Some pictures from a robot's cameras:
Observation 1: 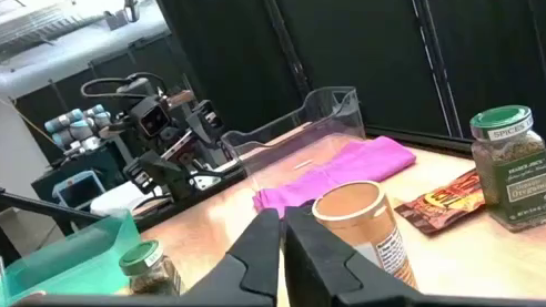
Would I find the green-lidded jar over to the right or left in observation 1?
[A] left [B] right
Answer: [B]
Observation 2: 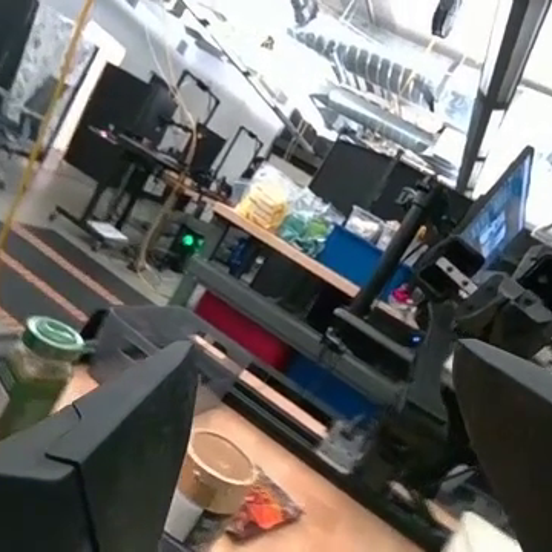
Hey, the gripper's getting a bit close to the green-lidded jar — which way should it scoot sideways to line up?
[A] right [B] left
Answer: [B]
